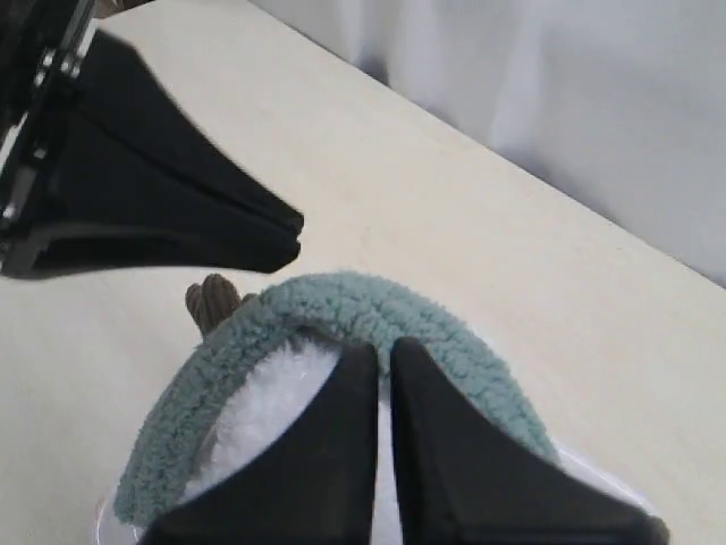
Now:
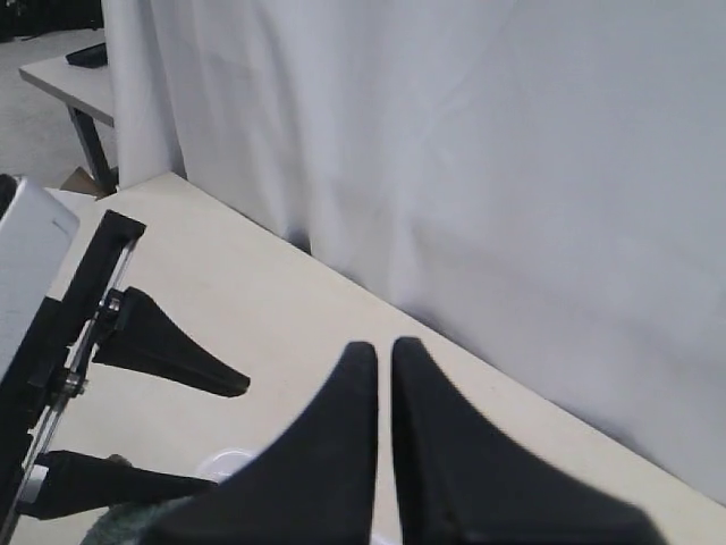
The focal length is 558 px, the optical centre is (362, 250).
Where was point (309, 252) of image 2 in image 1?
[386, 83]
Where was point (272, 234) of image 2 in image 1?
[341, 60]
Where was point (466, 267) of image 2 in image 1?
[610, 97]
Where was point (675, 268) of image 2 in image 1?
out of view
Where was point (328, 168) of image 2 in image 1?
out of view
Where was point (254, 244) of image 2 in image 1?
[320, 72]
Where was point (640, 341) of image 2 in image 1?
out of view
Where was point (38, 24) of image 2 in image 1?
out of view
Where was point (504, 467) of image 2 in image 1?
on the gripper
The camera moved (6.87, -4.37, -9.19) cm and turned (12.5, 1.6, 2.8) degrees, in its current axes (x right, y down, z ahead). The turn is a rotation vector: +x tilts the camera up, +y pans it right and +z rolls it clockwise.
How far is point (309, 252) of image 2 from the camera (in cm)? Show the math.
Same point in image 1: (386, 83)
Lens distortion: small
With the camera's turn undone = (386, 83) rotated by (-12.5, -1.6, -2.8) degrees = (365, 209)
Shift in x = 365 - 309 = 56 px
Pixels from centre = 365 - 362 = 3 px
Depth = (focal length × move right - pixels from centre × move ahead) / shift = (558 × 6.87 - 3 × (-9.19)) / 56 = (3833.46 - (-27.57)) / 56 = 3861.03 / 56 = 68.9 cm
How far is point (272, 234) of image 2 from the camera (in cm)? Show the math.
Same point in image 1: (341, 60)
Lens distortion: small
With the camera's turn undone = (341, 60) rotated by (-12.5, -1.6, -2.8) degrees = (321, 190)
Shift in x = 321 - 272 = 49 px
Pixels from centre = 321 - 362 = -41 px
Depth = (focal length × move right - pixels from centre × move ahead) / shift = (558 × 6.87 - (-41) × (-9.19)) / 49 = (3833.46 - 376.79) / 49 = 3456.67 / 49 = 70.5 cm
